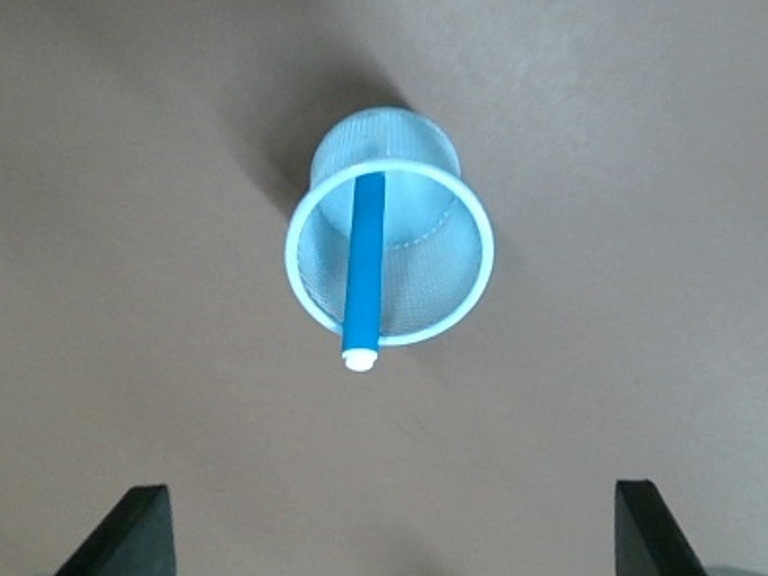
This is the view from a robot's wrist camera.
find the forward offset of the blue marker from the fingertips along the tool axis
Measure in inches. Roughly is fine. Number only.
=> 7
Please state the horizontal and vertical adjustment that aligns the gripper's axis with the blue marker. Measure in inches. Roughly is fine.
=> left by 1 / up by 0
